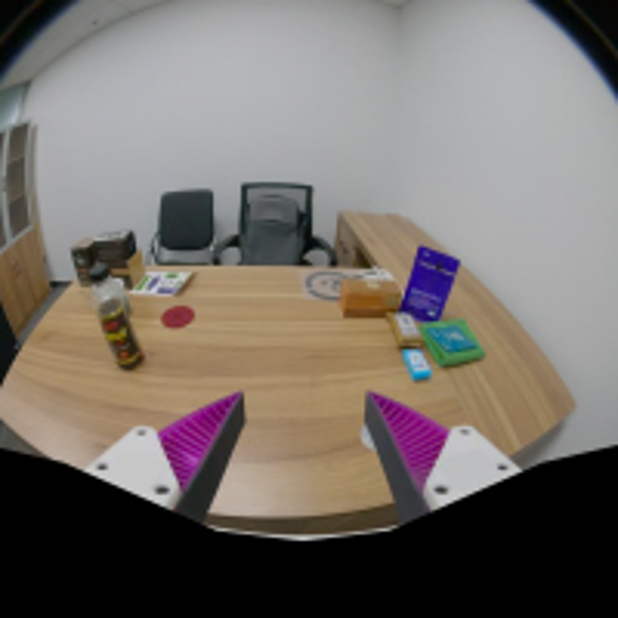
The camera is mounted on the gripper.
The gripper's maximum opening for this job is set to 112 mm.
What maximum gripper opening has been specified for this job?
The specified maximum gripper opening is 112 mm.
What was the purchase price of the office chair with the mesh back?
The photo cannot show this.
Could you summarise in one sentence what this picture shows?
The picture shows a gripper positioned before a wooden desk with assorted small items on it in an office-like room.
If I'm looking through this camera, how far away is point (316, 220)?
1928 millimeters
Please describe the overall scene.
A wooden desk stands in a room with plain white walls, with two dark office chairs behind it. Various small items, including a bottle, boxes and colourful packages, are placed towards its left and right sides. Two gripper fingers with magenta ribbed surfaces extend into the foreground.
